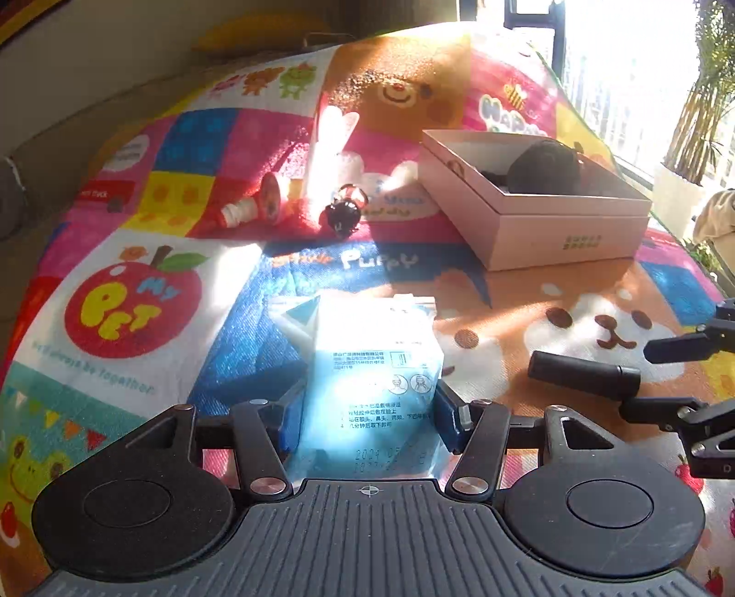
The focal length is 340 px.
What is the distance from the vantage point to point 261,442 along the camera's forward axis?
0.08 metres

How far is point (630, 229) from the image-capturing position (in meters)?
0.26

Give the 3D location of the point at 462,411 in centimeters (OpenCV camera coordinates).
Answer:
(3.0, 3.4, 10.1)

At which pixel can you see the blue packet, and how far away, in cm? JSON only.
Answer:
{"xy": [372, 368], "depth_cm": 13.1}

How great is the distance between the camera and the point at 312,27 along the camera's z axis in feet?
2.38

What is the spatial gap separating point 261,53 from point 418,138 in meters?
0.71

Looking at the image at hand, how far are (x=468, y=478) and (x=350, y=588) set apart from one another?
3.7cm

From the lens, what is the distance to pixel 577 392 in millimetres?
180

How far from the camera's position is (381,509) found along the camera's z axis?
2.19 inches

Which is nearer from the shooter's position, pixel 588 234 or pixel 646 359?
pixel 646 359

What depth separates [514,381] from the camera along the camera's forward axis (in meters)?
0.19

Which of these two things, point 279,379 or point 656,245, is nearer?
point 279,379

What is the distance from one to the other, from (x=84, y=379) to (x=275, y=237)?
21.6 cm

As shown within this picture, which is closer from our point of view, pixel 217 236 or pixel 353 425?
pixel 353 425

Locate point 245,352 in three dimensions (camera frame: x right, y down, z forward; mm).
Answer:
(-80, 32, 214)

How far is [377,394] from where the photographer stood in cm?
12.4

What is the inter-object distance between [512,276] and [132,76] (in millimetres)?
1202

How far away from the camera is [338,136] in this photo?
341 mm
